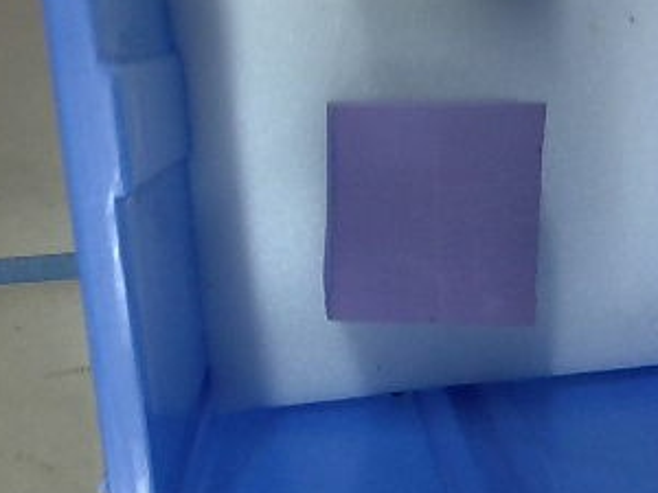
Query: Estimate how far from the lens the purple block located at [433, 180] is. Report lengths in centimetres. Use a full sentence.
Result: The depth of the purple block located at [433, 180] is 27.8 cm.
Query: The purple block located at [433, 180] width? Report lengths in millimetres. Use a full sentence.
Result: The purple block located at [433, 180] has a width of 57 mm.
